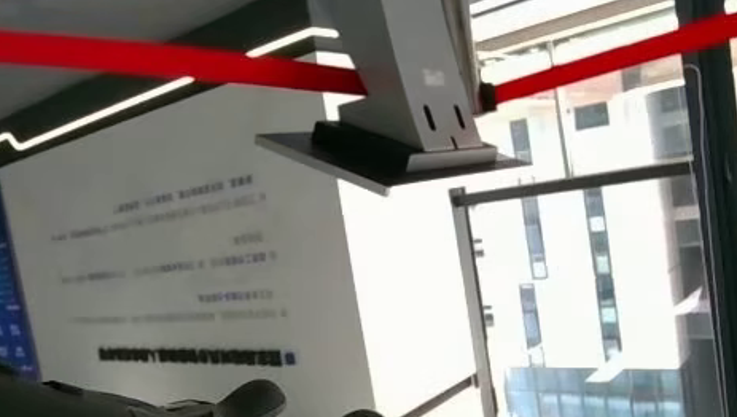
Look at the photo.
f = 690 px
Camera distance of the spot at pixel (58, 101)? Roughly is fine. Tell me briefly.
Roughly 4.2 m from the viewpoint.
Are the camera and the spot at pixel (642, 365) separated by more than 1 m? Return a boolean.
true
Estimate the camera's range to the spot at pixel (728, 81). Roughly is fine. Tell me briefly.
3.1 m or so.
